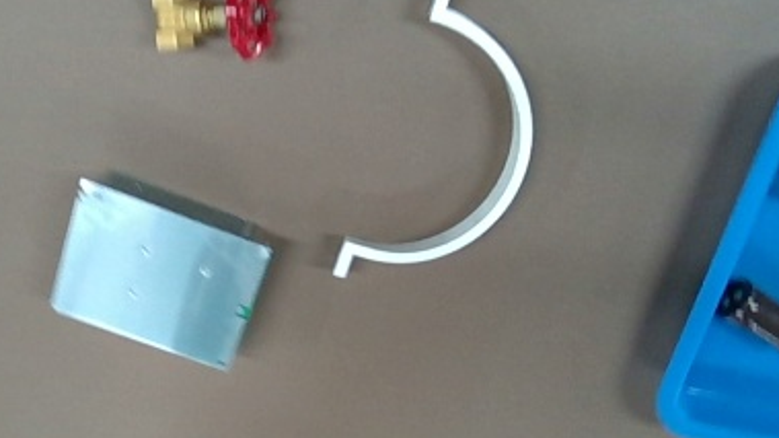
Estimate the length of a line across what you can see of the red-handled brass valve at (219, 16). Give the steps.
True span ≈ 7.2 cm
Edge pixels: (156, 23), (275, 10)
Span in pixels = √((275 − 156)² + (23 − 10)²) = 120 px
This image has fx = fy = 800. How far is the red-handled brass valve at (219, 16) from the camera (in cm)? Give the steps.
Depth = focal length × true span ÷ span in pixels = 800 × 7.2 ÷ 120 = 48.0 cm
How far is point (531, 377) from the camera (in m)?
0.575
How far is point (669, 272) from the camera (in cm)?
53.5
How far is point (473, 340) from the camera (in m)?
0.568
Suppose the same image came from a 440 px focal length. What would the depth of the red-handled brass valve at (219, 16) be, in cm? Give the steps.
Depth = focal length × true span ÷ span in pixels = 440 × 7.2 ÷ 120 = 26.4 cm
